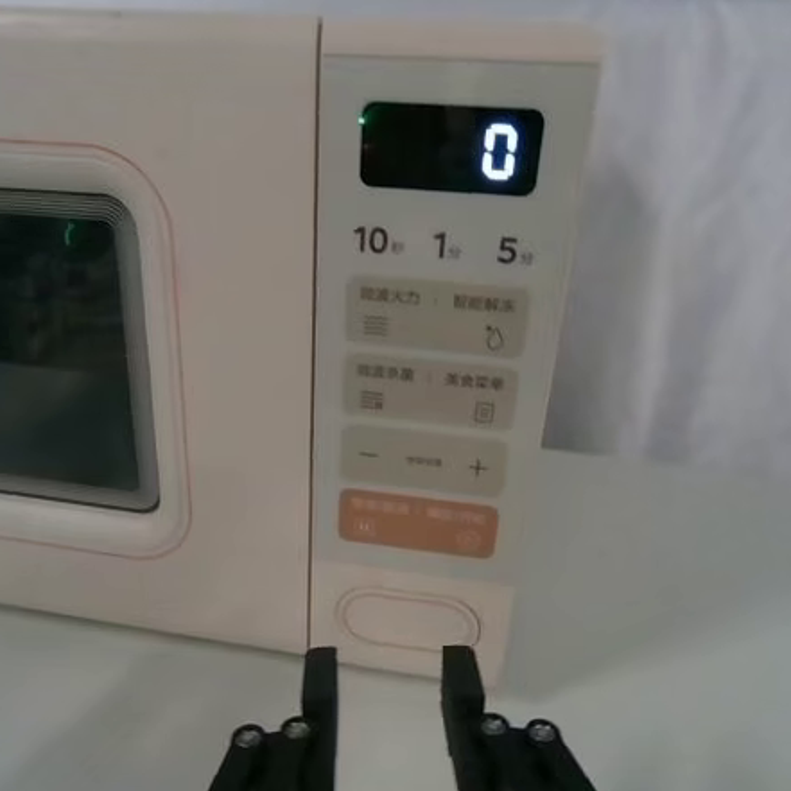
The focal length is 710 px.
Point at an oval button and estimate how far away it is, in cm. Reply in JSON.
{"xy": [382, 617], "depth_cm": 28.6}
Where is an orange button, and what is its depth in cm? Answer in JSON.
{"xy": [375, 519], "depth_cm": 26.6}
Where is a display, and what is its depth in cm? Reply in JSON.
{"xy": [434, 147], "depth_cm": 20.8}
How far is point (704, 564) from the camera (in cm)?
40.1
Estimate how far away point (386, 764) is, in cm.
27.3
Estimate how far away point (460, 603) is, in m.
0.276
